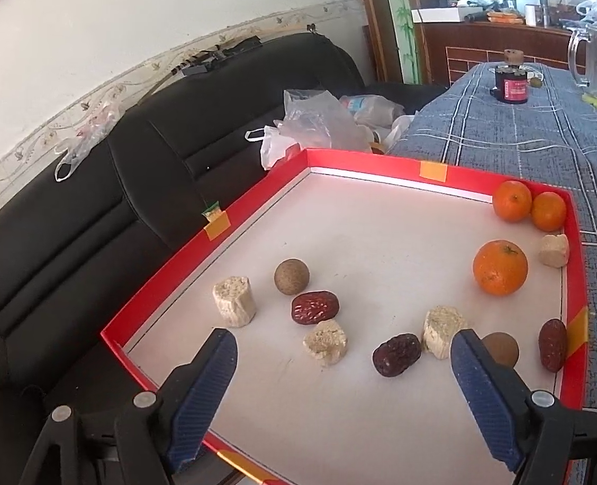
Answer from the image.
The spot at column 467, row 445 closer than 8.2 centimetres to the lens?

No

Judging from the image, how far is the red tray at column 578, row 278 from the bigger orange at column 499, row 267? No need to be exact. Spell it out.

Six centimetres

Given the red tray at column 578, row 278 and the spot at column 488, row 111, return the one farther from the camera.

The spot at column 488, row 111

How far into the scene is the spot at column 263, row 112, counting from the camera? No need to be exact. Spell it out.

One hundred five centimetres

